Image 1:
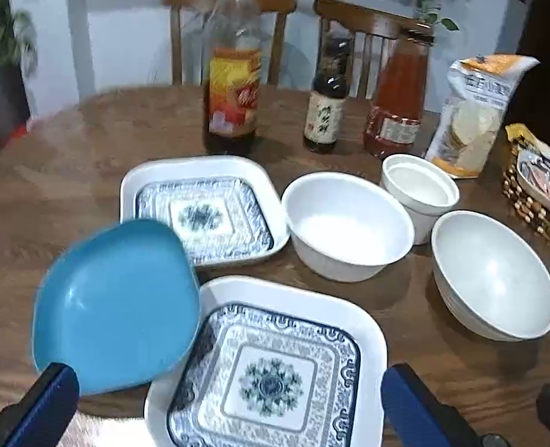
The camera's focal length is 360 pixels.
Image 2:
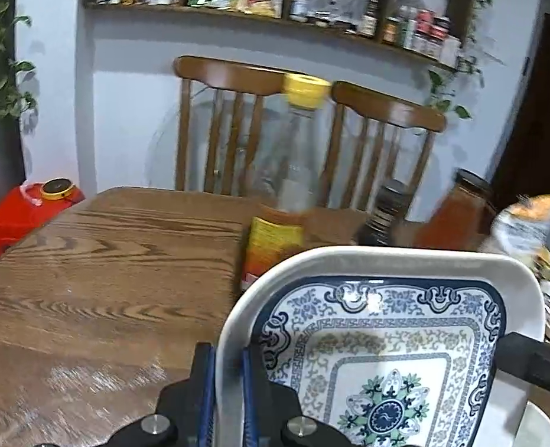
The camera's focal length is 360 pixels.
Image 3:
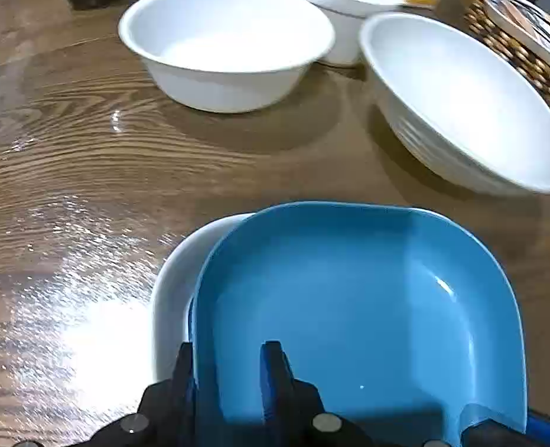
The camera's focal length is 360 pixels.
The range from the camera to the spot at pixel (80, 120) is 19 centimeters.
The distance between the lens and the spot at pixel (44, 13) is 26 centimeters.
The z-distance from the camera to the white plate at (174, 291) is 12 centimeters.
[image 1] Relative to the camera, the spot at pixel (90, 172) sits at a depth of 38 centimeters.
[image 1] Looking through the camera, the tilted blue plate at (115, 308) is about 24 centimeters away.
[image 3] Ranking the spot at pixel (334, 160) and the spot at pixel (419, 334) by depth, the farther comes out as the spot at pixel (334, 160).
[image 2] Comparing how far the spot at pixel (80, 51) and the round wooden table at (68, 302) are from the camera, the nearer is the round wooden table at (68, 302).
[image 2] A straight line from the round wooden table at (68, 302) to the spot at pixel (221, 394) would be 31 centimeters long.
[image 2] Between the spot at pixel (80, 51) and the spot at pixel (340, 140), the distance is 92 centimeters.
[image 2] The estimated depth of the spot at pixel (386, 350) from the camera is 13 centimeters.
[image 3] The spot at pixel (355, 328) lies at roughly 13 centimeters from the camera.
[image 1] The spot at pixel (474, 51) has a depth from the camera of 135 centimeters.
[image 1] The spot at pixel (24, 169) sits 38 centimeters from the camera.
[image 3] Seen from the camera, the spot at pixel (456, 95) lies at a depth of 22 centimeters.
